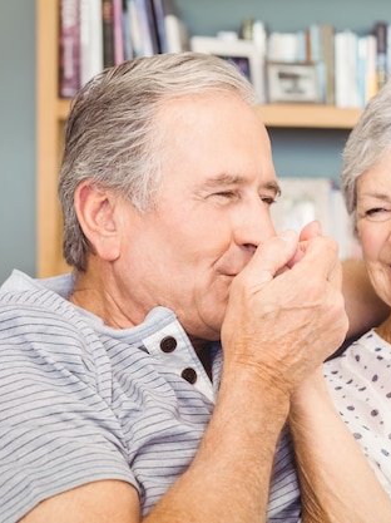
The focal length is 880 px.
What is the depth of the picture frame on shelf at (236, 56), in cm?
289.6
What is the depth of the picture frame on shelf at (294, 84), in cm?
288.9
